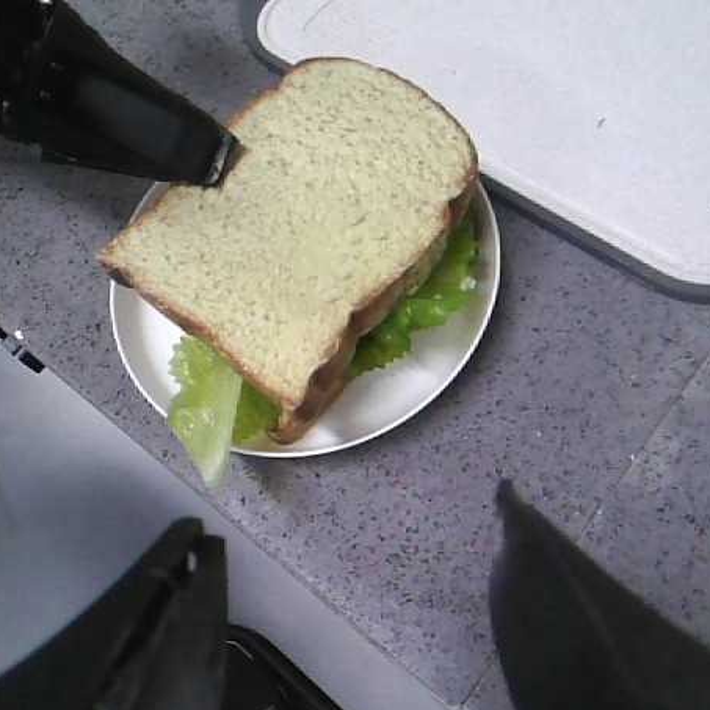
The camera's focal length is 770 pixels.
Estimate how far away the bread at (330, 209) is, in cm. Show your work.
Physical span ≈ 14.1 cm
Edges: (204, 340), (436, 102)
Span in pixels = sqrt((436 - 204)^2 + (340 - 102)^2) = 332 px
Distance from the camera = focal length * physical span / span in pixels = 770 * 14.1 / 332 = 32.7 cm
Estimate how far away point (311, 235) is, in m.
0.30
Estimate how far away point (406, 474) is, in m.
0.33
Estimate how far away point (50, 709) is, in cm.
6.7
